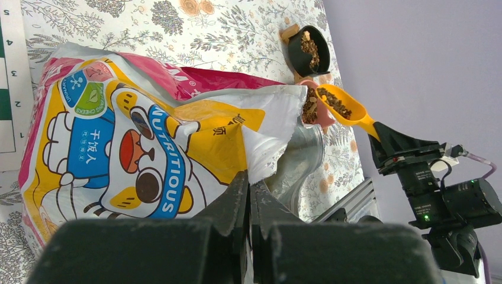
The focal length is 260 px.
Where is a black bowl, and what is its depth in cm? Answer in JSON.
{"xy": [300, 58], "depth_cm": 61.7}
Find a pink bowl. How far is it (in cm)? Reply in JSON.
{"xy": [323, 115], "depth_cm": 64.1}
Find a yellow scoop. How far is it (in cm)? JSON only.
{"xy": [361, 119], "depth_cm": 52.4}
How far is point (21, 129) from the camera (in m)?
0.299
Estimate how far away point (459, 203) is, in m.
0.420
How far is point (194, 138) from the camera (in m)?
0.158
